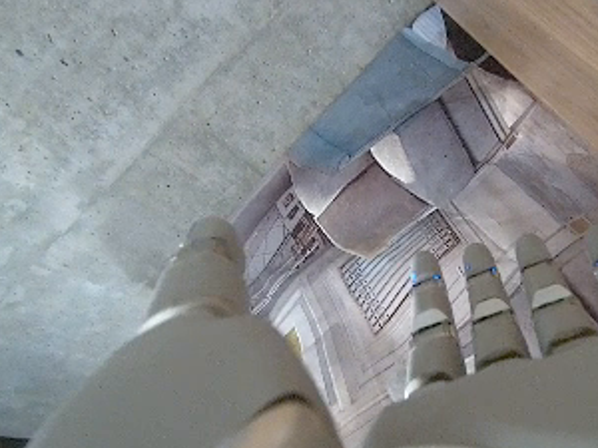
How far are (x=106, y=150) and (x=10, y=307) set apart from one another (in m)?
0.437

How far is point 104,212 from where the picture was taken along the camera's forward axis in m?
1.072

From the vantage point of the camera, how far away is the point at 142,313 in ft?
4.182

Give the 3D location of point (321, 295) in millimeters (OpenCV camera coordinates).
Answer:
(43, 110, 749)

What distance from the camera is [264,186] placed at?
100.0cm

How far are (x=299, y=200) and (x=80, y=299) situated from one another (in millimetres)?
620

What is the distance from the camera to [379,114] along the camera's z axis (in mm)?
827

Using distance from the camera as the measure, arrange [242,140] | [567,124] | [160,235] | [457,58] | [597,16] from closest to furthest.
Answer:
[597,16]
[567,124]
[457,58]
[242,140]
[160,235]

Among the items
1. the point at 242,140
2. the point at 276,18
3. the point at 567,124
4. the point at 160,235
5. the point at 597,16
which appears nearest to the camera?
the point at 597,16

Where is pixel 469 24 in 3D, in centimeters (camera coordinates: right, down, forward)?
(27.0, -29.2, 67.3)

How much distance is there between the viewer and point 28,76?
894 mm

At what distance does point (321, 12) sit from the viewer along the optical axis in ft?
2.907

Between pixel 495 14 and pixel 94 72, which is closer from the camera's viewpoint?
pixel 495 14

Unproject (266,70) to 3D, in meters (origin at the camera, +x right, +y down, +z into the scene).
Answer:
(-0.051, -0.276, 0.940)

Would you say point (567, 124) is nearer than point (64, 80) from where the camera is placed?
Yes

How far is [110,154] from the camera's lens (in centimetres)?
99.4

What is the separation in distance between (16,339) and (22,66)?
24.98 inches

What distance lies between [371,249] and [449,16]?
408mm

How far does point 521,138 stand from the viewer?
583mm

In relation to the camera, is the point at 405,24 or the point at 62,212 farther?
the point at 62,212

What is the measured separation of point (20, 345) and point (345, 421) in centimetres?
97.0

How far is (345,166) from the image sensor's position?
2.689 ft

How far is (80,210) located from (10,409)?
65.3 cm
